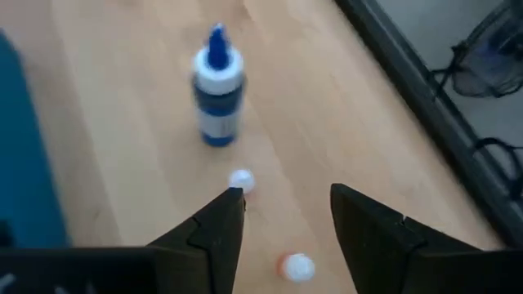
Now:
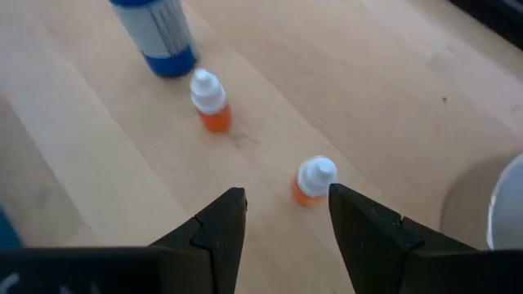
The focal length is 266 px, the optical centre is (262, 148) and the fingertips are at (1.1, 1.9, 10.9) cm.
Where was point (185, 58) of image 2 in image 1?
[230, 138]
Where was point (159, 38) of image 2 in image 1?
[220, 129]
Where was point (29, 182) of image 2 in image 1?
[88, 198]
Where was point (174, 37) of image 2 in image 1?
[229, 128]
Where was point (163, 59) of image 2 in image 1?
[214, 137]
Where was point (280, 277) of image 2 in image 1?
out of view
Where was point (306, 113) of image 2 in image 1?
[304, 206]
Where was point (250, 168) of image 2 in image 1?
[253, 240]
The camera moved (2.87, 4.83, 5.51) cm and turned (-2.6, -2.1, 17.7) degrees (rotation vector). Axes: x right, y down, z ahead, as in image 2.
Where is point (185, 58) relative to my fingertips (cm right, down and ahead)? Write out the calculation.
In image 1: (230, 138)
Lens distortion: small
With the camera's turn undone = (230, 138) rotated by (2.6, 2.1, -17.7) degrees = (236, 135)
Disparity in y = 135 - 58 = 77 px
Pixels from centre = 135 - 148 = -13 px
Depth = (focal length * move down - pixels from centre * move ahead) / disparity = (266 * 4.83 - (-13) * 5.51) / 77 = (1284.78 - (-71.63)) / 77 = 1356.41 / 77 = 17.6 cm
Right of the camera = (x - centre x) * depth / focal length = (185 - 262) * 17.6 / 266 = -5.1 cm
Down from the camera = (y - centre y) * depth / focal length = (58 - 148) * 17.6 / 266 = -6.0 cm
Offset = (right, down, depth) - fingertips = (-5.1, -6.0, 17.6) - (1.1, 1.9, 10.9) = (-6.2, -7.9, 6.7) cm
Between the fingers? no
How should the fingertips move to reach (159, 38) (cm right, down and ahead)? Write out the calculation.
In image 1: (220, 129)
Lens distortion: small
With the camera's turn undone = (220, 129) rotated by (2.6, 2.1, -17.7) degrees = (224, 129)
Disparity in y = 129 - 38 = 91 px
Pixels from centre = 129 - 148 = -19 px
Depth = (focal length * move down - pixels from centre * move ahead) / disparity = (266 * 4.83 - (-19) * 5.51) / 91 = (1284.78 - (-104.69)) / 91 = 1389.47 / 91 = 15.3 cm
Right of the camera = (x - centre x) * depth / focal length = (159 - 262) * 15.3 / 266 = -5.9 cm
Down from the camera = (y - centre y) * depth / focal length = (38 - 148) * 15.3 / 266 = -6.3 cm
Offset = (right, down, depth) - fingertips = (-5.9, -6.3, 15.3) - (1.1, 1.9, 10.9) = (-7.0, -8.2, 4.4) cm
Between the fingers? no
